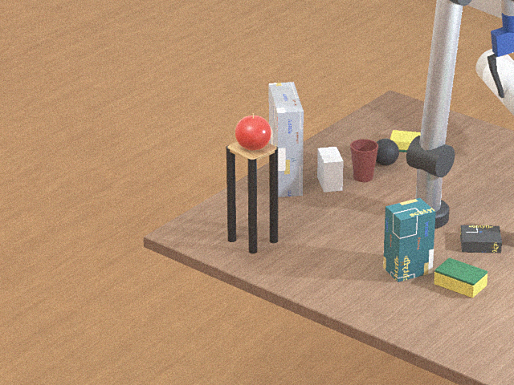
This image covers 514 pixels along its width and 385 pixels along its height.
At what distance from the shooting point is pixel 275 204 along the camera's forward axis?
3.66 meters

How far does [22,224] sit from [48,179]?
31.7cm

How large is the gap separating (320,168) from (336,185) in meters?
0.06

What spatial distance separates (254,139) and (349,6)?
357.6 cm

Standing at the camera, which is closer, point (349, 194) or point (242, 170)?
point (349, 194)

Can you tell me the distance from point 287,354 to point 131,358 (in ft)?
1.49

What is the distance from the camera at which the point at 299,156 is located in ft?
12.62

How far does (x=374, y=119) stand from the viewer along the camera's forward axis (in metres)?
4.25

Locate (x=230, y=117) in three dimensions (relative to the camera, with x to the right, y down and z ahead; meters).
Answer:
(-0.097, -0.279, 6.120)

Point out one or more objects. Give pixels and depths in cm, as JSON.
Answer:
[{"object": "box", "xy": [480, 239], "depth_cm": 366.4}]

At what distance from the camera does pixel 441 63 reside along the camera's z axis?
3.60 metres

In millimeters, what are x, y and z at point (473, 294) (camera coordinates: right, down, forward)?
(461, 218, 3504)

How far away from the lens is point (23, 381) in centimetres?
467.6

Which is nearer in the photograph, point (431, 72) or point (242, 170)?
point (431, 72)

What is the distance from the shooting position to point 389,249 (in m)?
3.56

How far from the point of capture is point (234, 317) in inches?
195.10

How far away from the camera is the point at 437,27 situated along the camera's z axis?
3.58 meters

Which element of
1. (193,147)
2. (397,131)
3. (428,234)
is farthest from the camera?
(193,147)
